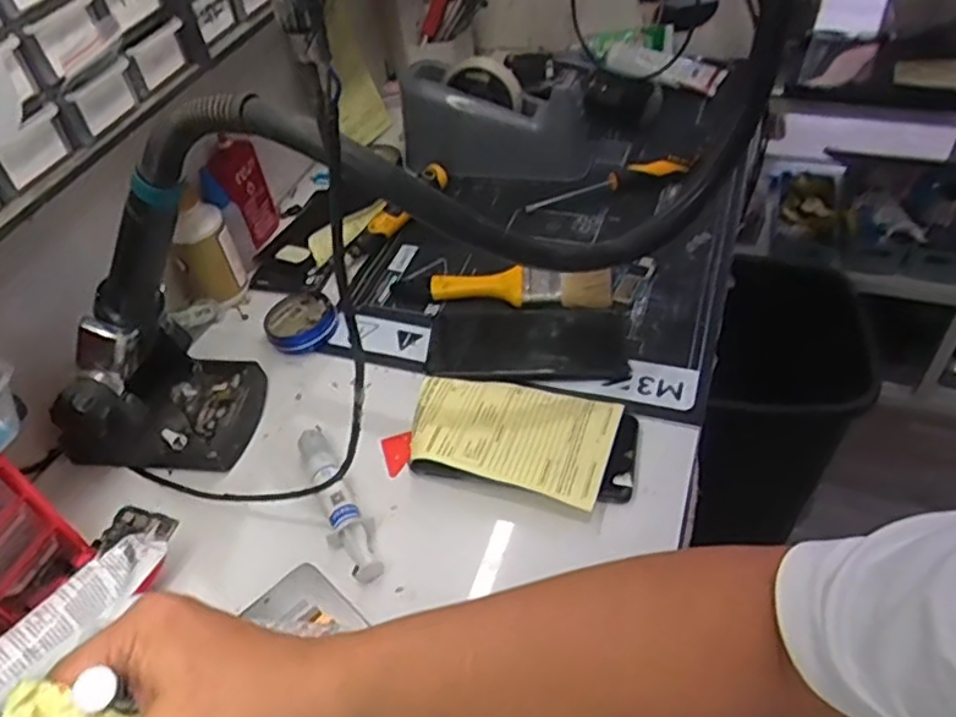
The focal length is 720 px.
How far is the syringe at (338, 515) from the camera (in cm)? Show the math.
Edge pixels: (314, 428), (367, 583)
Real span parallel to the image plane ≈ 11.7 cm
Span in the image = √((367 − 314)² + (583 − 428)²) = 164 px
Distance from the camera = focal length × real span ÷ span in the image = 720 × 11.7 ÷ 164 = 51.4 cm
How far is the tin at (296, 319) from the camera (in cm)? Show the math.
Edge pixels: (263, 322), (338, 322)
Real span parallel to the image plane ≈ 6.7 cm
Span in the image = 338 − 263 = 75 px
Distance from the camera = focal length × real span ÷ span in the image = 720 × 6.7 ÷ 75 = 64.3 cm
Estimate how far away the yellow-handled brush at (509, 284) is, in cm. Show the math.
Edge pixels: (428, 284), (611, 288)
Real span parallel to the image plane ≈ 16.5 cm
Span in the image = √((611 − 428)² + (288 − 284)²) = 183 px
Distance from the camera = focal length × real span ÷ span in the image = 720 × 16.5 ÷ 183 = 64.9 cm
